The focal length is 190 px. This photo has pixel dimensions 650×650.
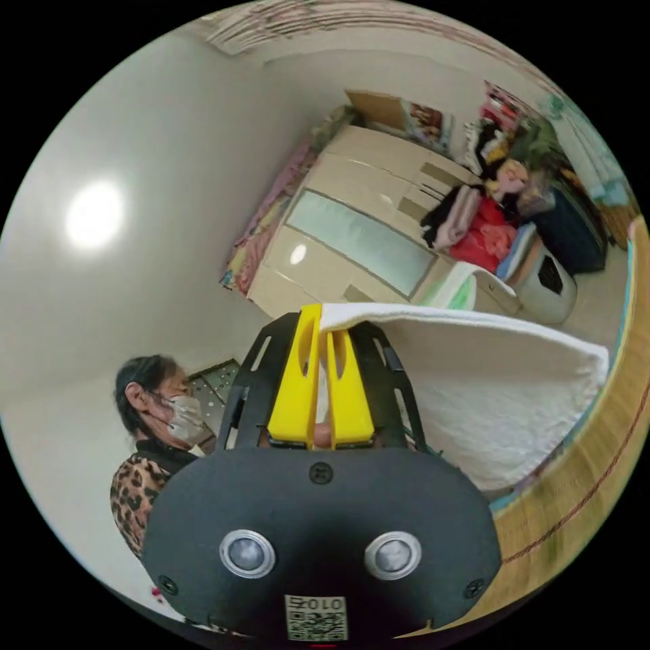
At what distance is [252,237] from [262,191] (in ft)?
2.198

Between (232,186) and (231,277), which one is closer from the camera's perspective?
(232,186)

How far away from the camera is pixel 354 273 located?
184.3 cm

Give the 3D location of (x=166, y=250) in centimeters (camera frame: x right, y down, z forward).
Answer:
(-184.9, -94.6, 159.8)

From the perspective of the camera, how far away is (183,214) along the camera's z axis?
150.9 centimetres

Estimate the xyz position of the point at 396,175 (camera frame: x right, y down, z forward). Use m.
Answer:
(0.684, -1.586, 1.476)

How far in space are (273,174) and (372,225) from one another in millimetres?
1585

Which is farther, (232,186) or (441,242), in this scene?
(232,186)

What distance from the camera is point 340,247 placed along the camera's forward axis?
1.832 metres

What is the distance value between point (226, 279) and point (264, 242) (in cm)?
83.7

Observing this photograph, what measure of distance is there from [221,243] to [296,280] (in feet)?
4.057

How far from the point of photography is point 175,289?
2013 mm

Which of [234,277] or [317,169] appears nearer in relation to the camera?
[317,169]

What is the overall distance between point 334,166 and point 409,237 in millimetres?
1181

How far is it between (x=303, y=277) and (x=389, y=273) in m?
0.911

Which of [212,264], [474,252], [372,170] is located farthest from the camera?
[212,264]

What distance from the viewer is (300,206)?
1880mm

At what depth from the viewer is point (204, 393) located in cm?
260.4

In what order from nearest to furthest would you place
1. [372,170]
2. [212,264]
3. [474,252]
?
[474,252]
[372,170]
[212,264]

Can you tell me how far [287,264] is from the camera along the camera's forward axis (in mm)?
2076

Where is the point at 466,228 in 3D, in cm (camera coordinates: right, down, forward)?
(101.0, -76.9, 106.9)

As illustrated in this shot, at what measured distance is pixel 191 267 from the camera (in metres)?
2.034

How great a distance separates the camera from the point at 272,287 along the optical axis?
2.205m
